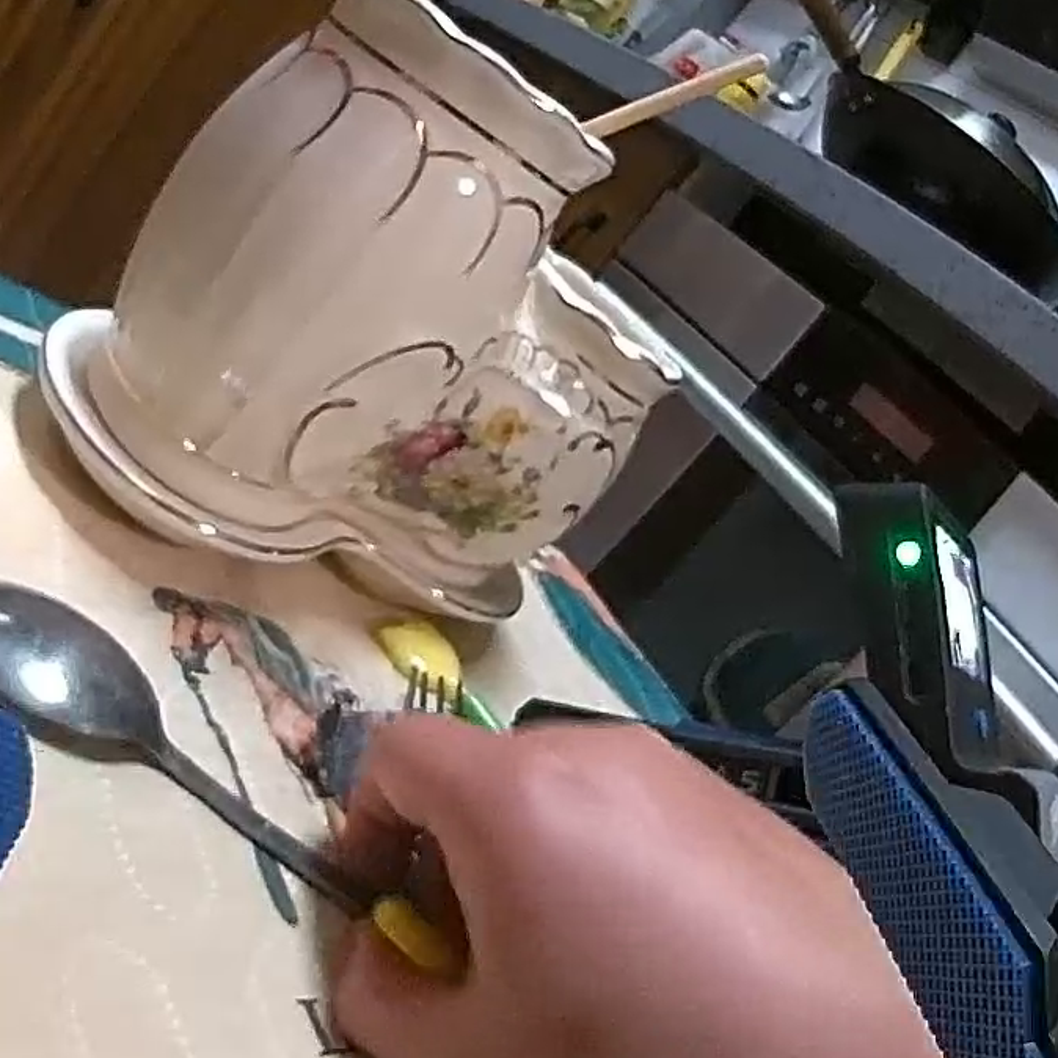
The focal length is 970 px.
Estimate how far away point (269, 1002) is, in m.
0.151
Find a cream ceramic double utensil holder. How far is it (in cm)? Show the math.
Location: (355, 353)
Endpoints: (219, 545), (558, 107)
Size in the image = sqrt((558 - 219)^2 + (545 - 107)^2) = 554 px
Actual size: about 13.4 cm
Distance from the camera = focal length * actual size / size in the image = 970 * 13.4 / 554 = 23.5 cm
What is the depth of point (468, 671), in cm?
31.2
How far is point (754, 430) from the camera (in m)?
0.602
